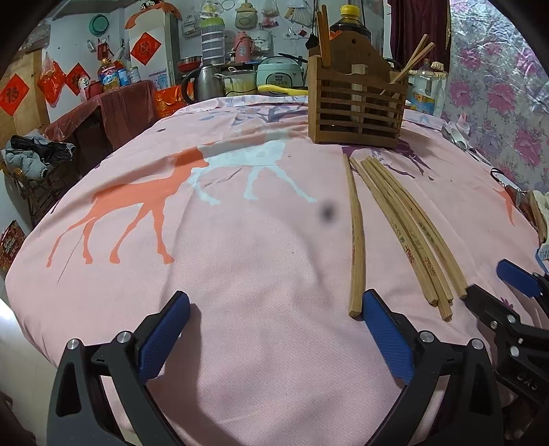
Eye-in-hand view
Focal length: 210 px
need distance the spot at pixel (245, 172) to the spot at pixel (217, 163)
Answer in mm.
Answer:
46 mm
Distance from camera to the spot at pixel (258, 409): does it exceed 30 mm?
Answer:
yes
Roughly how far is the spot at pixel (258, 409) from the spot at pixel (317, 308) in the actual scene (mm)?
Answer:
63 mm
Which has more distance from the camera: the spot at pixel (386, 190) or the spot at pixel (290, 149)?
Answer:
the spot at pixel (290, 149)
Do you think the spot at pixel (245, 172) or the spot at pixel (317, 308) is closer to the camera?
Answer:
the spot at pixel (317, 308)
